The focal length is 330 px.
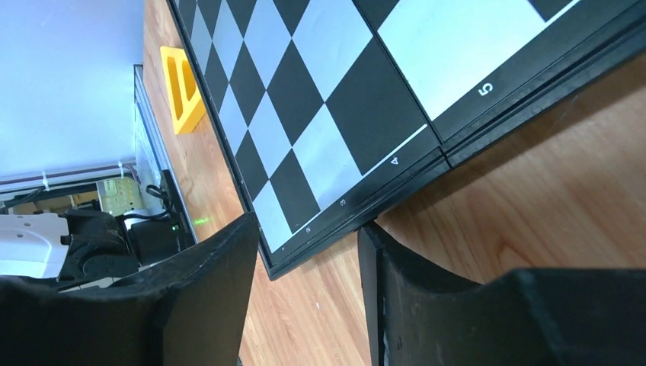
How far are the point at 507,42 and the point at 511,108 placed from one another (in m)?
0.017

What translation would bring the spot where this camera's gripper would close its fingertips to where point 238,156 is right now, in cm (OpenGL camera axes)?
(-4.9, 3.4, -7.0)

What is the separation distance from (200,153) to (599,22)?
346 mm

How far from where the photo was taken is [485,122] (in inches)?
3.59

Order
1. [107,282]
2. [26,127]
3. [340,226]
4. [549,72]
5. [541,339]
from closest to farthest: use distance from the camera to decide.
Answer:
[541,339] < [549,72] < [340,226] < [107,282] < [26,127]

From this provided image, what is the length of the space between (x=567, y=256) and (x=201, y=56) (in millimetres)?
243

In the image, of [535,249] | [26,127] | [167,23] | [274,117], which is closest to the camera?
[535,249]

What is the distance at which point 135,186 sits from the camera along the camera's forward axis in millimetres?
744

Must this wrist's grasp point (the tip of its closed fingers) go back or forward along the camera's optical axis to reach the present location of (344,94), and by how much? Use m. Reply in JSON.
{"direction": "back", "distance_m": 0.019}

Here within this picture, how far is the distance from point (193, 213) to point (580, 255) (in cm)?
42.2

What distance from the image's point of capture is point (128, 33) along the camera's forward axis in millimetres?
515

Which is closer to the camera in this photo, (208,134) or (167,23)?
(208,134)

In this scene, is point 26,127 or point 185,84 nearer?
point 185,84

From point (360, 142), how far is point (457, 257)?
5.7cm

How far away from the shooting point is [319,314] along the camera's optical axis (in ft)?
0.710

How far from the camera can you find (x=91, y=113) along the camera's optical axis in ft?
2.013

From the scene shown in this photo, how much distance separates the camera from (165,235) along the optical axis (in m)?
0.458

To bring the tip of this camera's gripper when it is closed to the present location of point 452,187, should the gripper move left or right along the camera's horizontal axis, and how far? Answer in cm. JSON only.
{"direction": "right", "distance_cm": 5.4}

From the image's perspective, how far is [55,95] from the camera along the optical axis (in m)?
0.548

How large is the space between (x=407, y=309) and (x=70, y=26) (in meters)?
0.607

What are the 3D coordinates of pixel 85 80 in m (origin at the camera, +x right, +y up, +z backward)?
(-0.397, 0.171, -0.549)

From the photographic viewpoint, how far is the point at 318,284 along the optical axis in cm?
21.0

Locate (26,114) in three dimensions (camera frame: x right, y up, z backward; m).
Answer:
(-0.502, 0.113, -0.553)

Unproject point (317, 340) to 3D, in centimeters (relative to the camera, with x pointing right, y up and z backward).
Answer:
(-0.2, -11.1, -22.6)

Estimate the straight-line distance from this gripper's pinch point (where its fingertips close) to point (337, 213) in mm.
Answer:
15

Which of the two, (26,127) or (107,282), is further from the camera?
(26,127)

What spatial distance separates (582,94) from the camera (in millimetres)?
83
